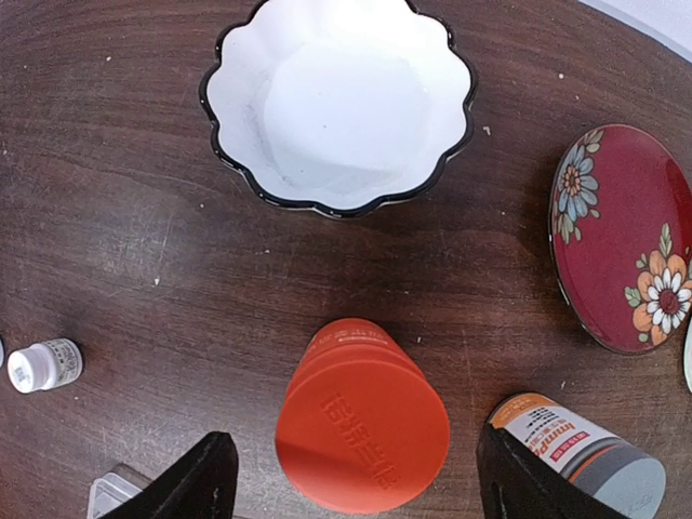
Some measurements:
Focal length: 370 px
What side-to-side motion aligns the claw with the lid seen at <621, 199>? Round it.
Maybe 19 centimeters to the right.
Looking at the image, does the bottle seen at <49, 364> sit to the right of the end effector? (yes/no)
No
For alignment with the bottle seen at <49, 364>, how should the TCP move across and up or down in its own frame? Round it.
It's 18 centimeters to the left and 4 centimeters down in the gripper's frame.
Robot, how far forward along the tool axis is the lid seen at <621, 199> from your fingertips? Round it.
Around 14 centimeters to go.
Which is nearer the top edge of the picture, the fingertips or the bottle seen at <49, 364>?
The bottle seen at <49, 364> is closer to the top edge than the fingertips.
